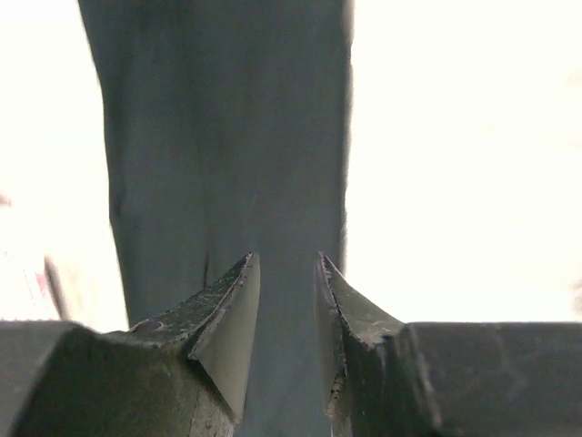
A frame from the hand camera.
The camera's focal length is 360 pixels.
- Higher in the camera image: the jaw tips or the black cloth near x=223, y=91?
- The black cloth near x=223, y=91.
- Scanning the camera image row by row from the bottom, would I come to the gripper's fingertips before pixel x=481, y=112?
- Yes.
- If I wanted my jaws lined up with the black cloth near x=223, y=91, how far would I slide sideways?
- 5 centimeters left.
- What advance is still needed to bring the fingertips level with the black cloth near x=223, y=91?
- 16 centimeters.
